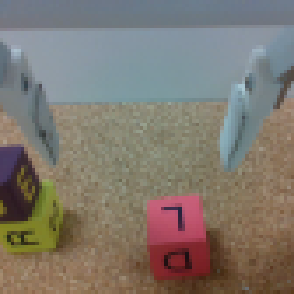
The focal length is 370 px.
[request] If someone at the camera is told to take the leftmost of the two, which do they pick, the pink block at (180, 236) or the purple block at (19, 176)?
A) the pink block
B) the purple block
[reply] B) the purple block
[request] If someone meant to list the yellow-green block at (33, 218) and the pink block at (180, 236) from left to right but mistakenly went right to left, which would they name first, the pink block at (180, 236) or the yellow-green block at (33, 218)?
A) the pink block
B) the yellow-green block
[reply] A) the pink block
